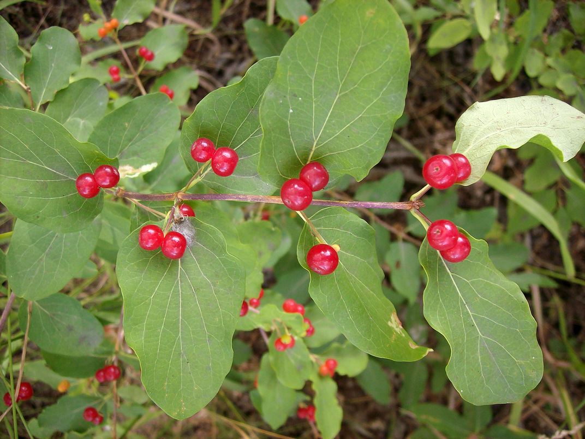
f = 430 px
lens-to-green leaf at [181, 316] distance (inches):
4.4
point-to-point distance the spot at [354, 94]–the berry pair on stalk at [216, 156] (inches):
1.5
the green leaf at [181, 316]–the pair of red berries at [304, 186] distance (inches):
1.8
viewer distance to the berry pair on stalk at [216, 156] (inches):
4.4
